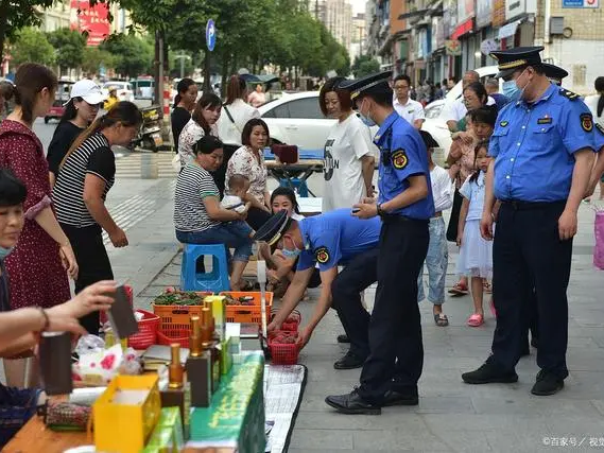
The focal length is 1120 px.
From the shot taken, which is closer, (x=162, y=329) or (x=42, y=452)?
(x=42, y=452)

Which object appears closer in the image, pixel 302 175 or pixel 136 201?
pixel 302 175

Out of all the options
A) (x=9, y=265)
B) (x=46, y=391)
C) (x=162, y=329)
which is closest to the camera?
(x=46, y=391)

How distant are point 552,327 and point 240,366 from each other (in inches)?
103

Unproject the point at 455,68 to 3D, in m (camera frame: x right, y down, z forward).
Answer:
(6.83, -7.02, 49.98)

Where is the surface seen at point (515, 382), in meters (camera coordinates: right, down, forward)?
(1.38, 1.01, 7.28)

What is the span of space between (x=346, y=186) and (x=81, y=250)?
2879 millimetres

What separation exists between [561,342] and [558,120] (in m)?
1.37

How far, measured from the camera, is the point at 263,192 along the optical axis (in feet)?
34.5

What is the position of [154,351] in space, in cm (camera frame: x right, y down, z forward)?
(-69, 59, 526)

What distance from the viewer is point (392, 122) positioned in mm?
6419

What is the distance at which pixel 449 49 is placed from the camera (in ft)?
153

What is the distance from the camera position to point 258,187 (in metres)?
10.4

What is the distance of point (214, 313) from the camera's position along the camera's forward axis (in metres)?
5.07

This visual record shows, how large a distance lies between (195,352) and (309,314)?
5.25 metres

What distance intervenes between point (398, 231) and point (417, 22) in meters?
68.0

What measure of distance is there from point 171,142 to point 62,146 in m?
22.5

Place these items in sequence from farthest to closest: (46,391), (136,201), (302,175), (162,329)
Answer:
(136,201) > (302,175) > (162,329) > (46,391)

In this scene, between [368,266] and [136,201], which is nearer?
[368,266]

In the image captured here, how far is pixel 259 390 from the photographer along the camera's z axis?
5.01 m

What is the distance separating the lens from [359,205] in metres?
6.50

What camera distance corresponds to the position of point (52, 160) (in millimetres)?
8061

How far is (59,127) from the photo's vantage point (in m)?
7.95
